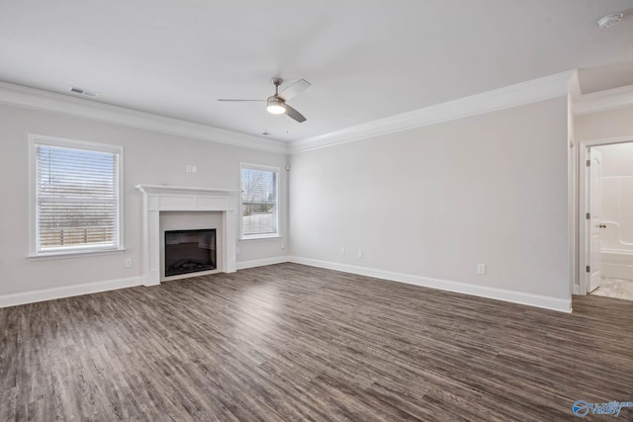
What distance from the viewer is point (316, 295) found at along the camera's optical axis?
4.22 meters

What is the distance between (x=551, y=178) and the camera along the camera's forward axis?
11.6 ft

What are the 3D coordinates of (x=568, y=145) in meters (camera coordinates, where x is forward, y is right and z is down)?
(3.49, 2.98, -0.77)

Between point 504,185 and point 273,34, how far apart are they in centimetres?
338

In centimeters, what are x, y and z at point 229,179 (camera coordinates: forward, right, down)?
(593, -174, -64)

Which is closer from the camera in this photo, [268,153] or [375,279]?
[375,279]

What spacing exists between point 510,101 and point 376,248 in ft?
9.66

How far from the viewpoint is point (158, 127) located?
16.3ft

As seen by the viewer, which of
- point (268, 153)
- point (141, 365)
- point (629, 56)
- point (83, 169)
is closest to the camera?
point (141, 365)

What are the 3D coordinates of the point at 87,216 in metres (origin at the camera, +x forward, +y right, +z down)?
(4.34, -3.38, 0.09)

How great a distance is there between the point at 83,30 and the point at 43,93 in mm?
2026

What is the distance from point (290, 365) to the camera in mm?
2309

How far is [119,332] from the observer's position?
295 cm

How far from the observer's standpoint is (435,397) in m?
1.90

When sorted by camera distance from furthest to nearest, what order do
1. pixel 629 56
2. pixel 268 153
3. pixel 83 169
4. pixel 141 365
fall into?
1. pixel 268 153
2. pixel 83 169
3. pixel 629 56
4. pixel 141 365

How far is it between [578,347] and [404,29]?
3.18 metres

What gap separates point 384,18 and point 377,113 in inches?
94.4

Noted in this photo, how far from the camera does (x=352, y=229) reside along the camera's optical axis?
223 inches

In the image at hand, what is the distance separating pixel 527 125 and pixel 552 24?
1470mm

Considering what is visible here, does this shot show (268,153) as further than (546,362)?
Yes

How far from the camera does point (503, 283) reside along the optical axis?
153 inches

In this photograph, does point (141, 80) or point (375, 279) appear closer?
point (141, 80)

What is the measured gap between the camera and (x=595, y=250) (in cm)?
447
